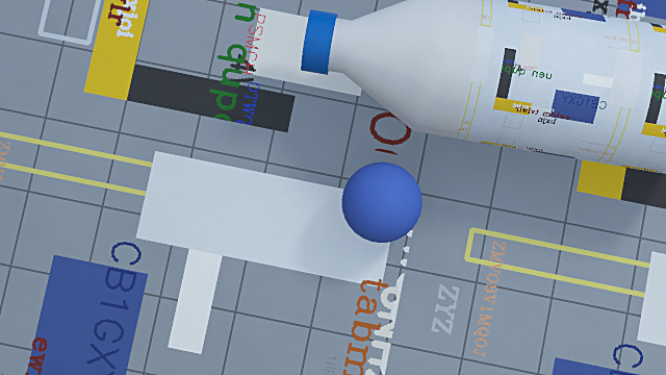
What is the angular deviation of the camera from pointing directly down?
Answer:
6°.
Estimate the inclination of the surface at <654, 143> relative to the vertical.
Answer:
41°.
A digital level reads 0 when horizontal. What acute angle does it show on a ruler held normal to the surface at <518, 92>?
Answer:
65°.
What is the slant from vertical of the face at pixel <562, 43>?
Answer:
74°.
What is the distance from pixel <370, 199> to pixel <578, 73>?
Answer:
11.2 centimeters.
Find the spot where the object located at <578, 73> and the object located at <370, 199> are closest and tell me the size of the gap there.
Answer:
1.9 centimeters.
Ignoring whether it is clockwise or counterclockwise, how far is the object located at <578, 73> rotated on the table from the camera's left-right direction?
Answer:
10°.
